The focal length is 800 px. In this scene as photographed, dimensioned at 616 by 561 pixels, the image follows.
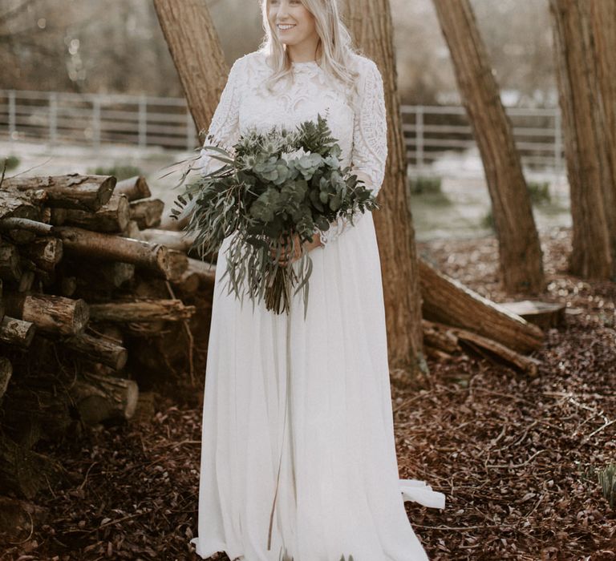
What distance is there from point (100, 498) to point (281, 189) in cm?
194

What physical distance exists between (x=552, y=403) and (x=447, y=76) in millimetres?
21551

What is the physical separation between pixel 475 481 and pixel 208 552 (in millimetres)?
1521

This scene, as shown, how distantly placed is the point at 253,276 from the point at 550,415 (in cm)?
259

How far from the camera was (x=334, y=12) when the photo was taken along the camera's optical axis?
3.37 meters

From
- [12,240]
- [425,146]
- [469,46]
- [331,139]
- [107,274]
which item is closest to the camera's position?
[331,139]

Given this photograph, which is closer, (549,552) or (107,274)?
(549,552)

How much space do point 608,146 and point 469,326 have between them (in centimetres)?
368

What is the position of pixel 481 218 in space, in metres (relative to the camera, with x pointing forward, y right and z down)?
(13.08, 2.83, -1.01)

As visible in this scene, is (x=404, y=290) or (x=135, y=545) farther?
(x=404, y=290)

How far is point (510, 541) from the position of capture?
3.58 m

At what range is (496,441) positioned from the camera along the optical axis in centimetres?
465

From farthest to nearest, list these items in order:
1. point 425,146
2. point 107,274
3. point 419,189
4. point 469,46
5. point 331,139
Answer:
point 425,146 > point 419,189 > point 469,46 > point 107,274 > point 331,139

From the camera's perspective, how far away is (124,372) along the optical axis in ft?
16.3

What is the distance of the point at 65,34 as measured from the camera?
23516 mm

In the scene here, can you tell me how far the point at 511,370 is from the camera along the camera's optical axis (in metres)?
5.71

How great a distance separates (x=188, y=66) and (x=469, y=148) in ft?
67.0

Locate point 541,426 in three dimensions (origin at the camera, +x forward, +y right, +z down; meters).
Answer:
(4.82, 1.40, 0.88)

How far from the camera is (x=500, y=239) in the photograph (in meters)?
7.94

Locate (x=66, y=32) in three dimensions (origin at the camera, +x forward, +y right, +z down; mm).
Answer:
(23531, -7090, -7278)

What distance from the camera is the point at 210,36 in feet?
15.7

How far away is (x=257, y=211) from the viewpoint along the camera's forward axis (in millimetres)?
2920

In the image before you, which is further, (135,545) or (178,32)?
(178,32)
